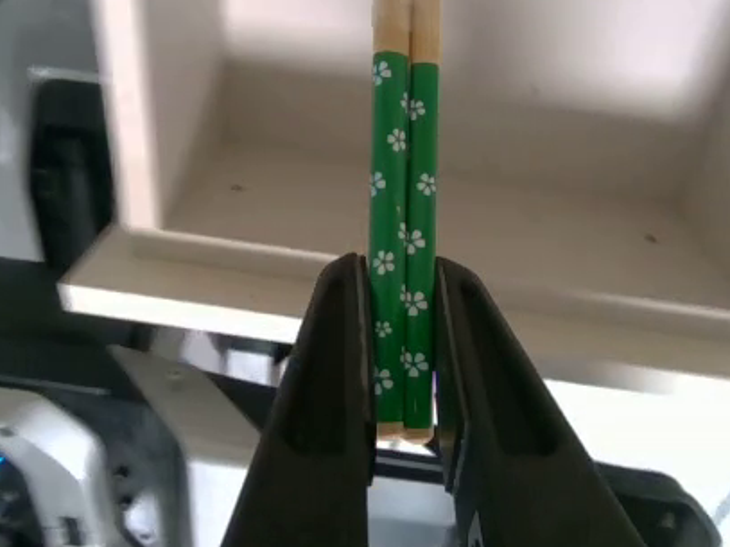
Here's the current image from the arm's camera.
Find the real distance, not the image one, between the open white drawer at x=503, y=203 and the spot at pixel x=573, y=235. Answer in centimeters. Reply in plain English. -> Measured point to point, the open white drawer at x=503, y=203 and the spot at pixel x=573, y=235 are 5.2 cm apart.
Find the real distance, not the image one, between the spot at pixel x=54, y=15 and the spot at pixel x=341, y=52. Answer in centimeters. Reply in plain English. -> Measured point to point, the spot at pixel x=54, y=15 and the spot at pixel x=341, y=52 are 29.3 cm apart.
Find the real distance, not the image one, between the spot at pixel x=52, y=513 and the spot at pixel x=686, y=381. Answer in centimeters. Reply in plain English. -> Measured point to point, the spot at pixel x=52, y=513 and the spot at pixel x=686, y=381 are 34.5 cm apart.
